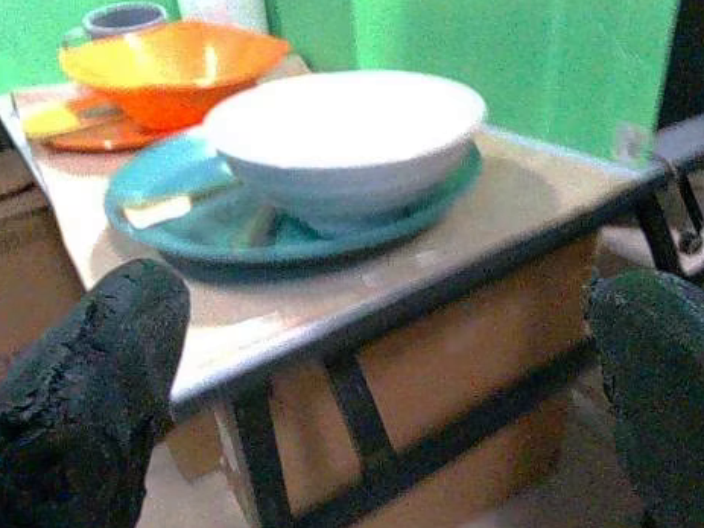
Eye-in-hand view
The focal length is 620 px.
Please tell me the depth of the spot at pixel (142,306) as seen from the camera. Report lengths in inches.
It's about 3.3 inches away.
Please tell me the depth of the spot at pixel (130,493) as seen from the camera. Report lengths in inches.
It's about 2.9 inches away.
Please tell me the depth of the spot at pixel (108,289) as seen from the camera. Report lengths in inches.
It's about 3.3 inches away.
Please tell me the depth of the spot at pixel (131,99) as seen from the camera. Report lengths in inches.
It's about 17.9 inches away.
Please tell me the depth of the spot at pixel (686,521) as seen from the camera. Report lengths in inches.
It's about 3.0 inches away.
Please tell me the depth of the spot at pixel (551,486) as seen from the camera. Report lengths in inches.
It's about 36.7 inches away.
